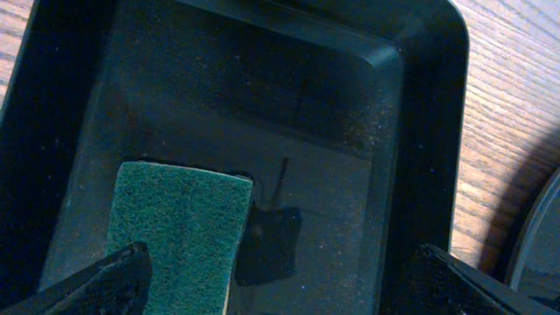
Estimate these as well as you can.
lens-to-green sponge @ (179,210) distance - 12 cm
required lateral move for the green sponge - Left
